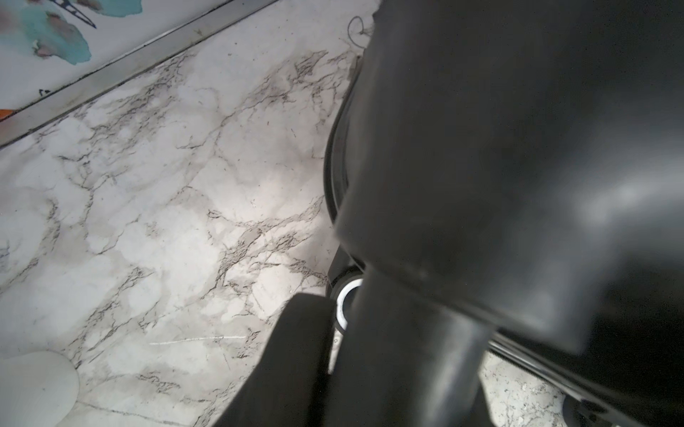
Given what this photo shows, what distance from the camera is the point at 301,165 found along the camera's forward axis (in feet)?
0.828

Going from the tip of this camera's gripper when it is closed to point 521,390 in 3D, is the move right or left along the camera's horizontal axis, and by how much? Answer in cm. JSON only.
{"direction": "right", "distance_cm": 19.5}

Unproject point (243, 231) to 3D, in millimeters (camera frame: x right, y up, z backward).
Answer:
(-102, -14, -244)

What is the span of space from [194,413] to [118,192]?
216 mm

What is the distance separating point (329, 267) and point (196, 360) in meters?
0.155

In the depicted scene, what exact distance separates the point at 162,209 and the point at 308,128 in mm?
166

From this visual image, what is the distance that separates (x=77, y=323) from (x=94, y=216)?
9.6cm

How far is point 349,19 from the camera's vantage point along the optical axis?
0.266 meters

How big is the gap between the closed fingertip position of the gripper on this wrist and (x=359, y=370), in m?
0.040

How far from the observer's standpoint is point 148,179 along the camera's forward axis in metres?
0.239

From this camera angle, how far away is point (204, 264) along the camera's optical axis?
0.784 ft

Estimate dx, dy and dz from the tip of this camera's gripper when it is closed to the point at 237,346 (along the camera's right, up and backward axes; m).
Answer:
(-0.107, -0.071, -0.143)

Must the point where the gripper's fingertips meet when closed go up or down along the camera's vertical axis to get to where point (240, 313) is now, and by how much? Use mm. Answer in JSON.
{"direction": "down", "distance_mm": 41}

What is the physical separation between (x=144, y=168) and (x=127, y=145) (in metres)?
0.027

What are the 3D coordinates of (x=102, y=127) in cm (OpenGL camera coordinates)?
(-24.1, 8.3, -23.8)

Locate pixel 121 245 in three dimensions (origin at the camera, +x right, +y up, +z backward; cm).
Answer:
(-21.8, -2.6, -23.4)

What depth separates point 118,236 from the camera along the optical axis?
234 millimetres

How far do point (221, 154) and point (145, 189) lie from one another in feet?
0.261

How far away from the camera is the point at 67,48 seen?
211mm

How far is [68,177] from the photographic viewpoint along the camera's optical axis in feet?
0.765

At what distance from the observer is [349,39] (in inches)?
10.41

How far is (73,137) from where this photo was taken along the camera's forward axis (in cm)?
23.5
